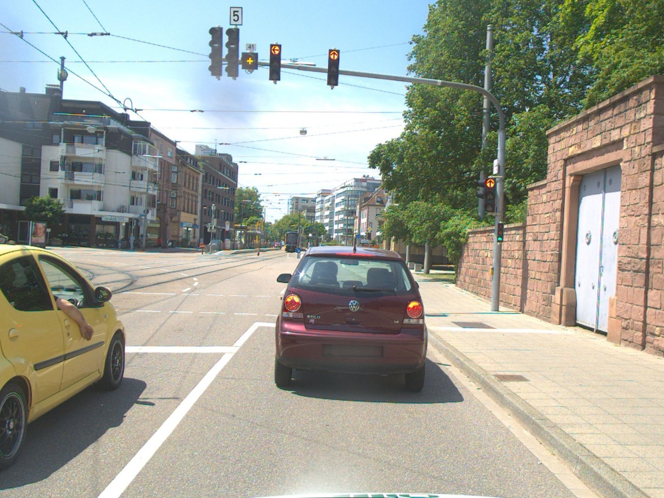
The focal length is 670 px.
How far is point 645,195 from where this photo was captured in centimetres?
996

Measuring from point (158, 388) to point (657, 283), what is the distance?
7.07 metres

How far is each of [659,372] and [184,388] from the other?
17.6ft

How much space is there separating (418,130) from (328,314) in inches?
843

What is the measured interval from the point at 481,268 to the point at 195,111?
1068cm

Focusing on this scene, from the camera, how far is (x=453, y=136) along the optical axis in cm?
2560

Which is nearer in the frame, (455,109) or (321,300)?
(321,300)

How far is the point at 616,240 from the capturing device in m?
11.6

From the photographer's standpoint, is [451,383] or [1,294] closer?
[1,294]

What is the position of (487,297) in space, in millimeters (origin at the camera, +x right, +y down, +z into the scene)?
(4694, 1409, 20159)

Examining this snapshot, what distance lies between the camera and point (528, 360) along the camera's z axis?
8551mm

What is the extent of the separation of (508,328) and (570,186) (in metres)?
3.15

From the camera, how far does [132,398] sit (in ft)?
21.4

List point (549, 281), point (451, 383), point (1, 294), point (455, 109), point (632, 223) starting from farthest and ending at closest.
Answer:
point (455, 109) > point (549, 281) > point (632, 223) > point (451, 383) > point (1, 294)

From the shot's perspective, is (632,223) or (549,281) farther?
(549,281)

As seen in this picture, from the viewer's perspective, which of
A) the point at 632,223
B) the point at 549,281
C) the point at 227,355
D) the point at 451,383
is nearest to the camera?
the point at 451,383

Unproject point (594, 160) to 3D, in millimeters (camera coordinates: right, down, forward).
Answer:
(4824, -1546, 12209)

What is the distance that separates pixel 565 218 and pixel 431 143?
14.1 metres

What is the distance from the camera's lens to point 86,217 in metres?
72.9

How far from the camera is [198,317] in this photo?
13143mm

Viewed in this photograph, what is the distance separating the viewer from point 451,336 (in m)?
10.9

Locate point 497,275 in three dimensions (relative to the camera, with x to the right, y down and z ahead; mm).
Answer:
(4056, 628, 16291)

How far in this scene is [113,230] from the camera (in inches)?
2918
